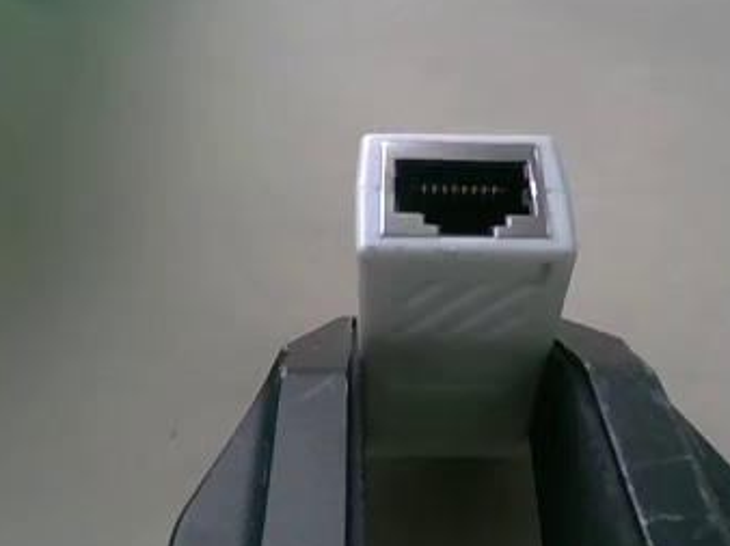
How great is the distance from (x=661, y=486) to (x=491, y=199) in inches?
1.29

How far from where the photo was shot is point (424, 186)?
0.085m

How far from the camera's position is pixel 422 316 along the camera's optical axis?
8.3 centimetres

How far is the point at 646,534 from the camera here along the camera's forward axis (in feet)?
0.203

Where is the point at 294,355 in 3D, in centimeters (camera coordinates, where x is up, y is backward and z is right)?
(-0.8, -8.5, -0.7)

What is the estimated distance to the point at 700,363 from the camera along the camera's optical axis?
0.111m

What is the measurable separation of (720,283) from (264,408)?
7.4 cm

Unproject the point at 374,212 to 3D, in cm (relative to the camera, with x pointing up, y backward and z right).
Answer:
(0.6, -8.1, 0.1)

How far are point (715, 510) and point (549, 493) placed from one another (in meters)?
0.023

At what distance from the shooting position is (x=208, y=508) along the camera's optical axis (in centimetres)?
6.7

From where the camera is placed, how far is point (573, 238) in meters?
0.078

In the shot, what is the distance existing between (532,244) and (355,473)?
2.6cm

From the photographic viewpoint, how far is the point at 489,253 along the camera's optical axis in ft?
0.256

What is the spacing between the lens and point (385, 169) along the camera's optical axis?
0.085 metres

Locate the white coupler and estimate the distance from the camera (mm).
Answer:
(458, 244), 79 mm
